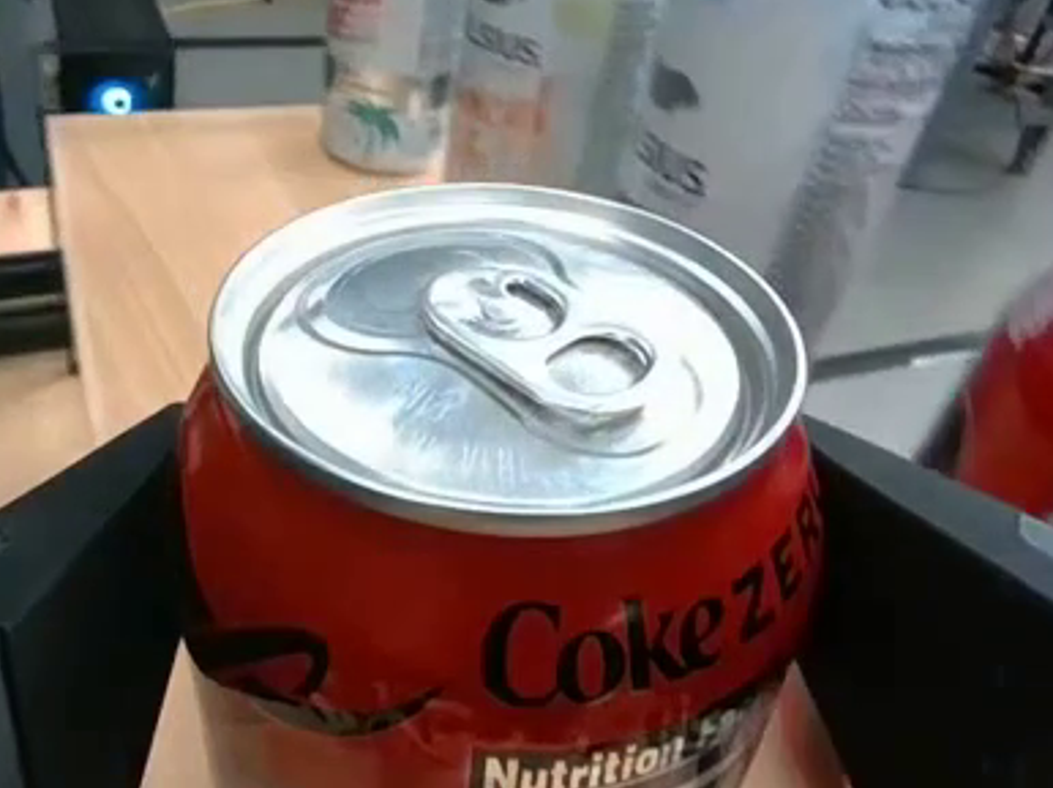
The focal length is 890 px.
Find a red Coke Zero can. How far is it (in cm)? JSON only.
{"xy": [495, 527], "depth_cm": 6.5}
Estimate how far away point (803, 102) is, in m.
0.162
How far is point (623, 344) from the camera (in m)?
0.082
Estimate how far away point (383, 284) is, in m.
0.087
